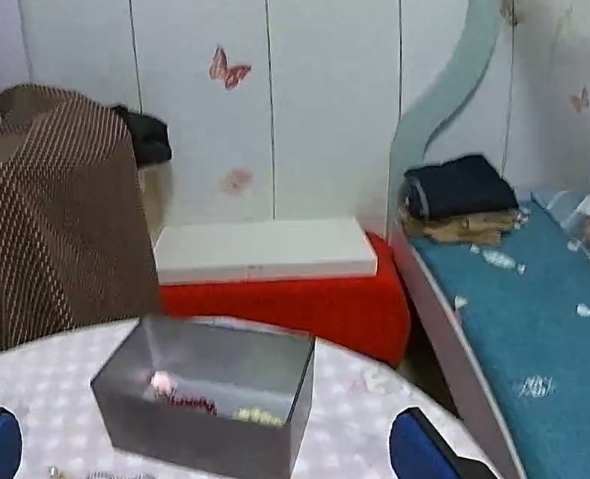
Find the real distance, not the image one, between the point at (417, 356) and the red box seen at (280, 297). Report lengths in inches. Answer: Approximately 21 in
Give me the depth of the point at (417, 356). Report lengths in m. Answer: Approximately 1.44 m
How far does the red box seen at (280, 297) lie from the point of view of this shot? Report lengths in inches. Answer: Approximately 48 in
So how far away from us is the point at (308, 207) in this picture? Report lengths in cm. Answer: Approximately 150 cm
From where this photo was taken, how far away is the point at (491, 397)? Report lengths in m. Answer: Approximately 0.76 m
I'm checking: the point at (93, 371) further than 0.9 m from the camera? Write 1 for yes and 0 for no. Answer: 0
